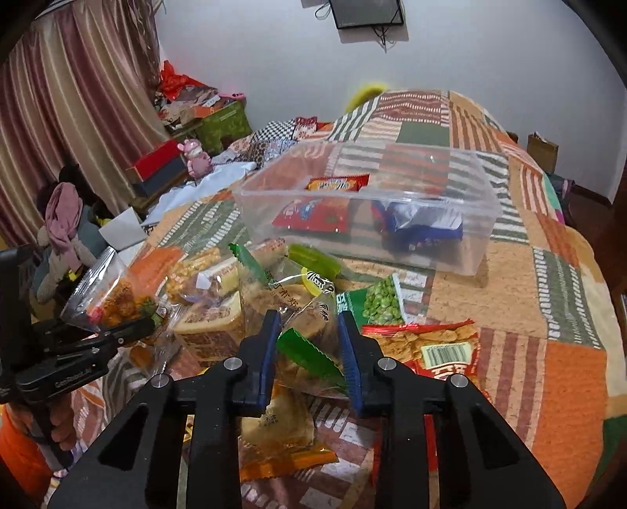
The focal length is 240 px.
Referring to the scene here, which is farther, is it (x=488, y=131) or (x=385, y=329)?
(x=488, y=131)

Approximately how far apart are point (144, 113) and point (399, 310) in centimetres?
199.6

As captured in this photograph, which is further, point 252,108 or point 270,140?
point 252,108

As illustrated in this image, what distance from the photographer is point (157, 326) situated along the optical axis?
0.184 meters

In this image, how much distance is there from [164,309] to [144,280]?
0.144 metres

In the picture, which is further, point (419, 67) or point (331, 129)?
point (419, 67)

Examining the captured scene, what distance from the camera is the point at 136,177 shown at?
0.909 meters

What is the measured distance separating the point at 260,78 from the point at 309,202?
1757mm

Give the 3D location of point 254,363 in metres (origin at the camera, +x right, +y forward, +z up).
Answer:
(-0.019, 0.080, -0.037)

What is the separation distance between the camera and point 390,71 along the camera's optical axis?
1072mm

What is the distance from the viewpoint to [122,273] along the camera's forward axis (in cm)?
17.4

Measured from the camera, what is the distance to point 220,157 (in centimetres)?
103.7

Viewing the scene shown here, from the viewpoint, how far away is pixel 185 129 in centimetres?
135.7

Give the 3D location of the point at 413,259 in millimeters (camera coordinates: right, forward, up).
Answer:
(99, 209, 0)

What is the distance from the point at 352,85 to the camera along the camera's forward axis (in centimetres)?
123.6

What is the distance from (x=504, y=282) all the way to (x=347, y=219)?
16.7 cm

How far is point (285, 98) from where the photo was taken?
1.461 metres

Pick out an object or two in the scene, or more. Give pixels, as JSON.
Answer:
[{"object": "clear green-edged pack", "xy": [290, 309]}]
